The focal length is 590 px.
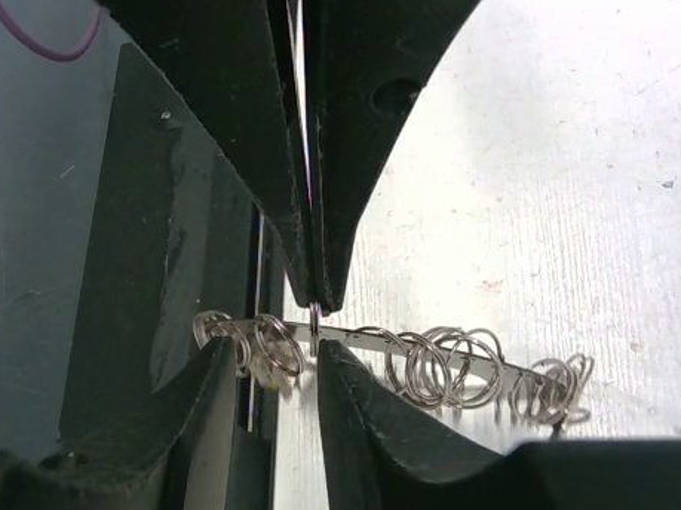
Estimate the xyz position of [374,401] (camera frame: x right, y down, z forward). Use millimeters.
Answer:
(6, 25, 98)

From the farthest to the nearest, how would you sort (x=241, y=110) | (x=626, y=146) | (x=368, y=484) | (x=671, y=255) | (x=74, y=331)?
1. (x=74, y=331)
2. (x=626, y=146)
3. (x=671, y=255)
4. (x=241, y=110)
5. (x=368, y=484)

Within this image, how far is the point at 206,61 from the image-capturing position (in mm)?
83

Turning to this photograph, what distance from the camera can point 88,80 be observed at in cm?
49.1

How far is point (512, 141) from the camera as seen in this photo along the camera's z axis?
14.54 inches

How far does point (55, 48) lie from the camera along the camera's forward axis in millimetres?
515

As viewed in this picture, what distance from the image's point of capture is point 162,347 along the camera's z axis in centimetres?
37.7

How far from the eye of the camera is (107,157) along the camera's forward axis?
0.451 meters

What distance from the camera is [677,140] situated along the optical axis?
1.129 feet

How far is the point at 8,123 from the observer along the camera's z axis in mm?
499

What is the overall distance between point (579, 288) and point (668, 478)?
0.314m

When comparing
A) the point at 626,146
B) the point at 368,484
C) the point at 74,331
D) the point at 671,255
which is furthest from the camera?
the point at 74,331

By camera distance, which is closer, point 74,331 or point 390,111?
point 390,111

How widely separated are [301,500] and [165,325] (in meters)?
0.146

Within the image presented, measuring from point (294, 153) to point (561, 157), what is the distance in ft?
0.935

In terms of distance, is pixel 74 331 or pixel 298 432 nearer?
pixel 298 432

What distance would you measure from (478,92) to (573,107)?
5.8 centimetres

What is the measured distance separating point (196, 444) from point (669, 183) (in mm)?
328

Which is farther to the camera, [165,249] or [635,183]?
[165,249]

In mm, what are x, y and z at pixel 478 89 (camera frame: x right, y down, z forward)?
(88, -106, 389)

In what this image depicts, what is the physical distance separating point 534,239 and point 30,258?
364mm

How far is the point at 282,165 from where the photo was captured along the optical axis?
109 mm

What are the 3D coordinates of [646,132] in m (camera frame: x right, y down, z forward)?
(0.173, -0.069, 0.350)
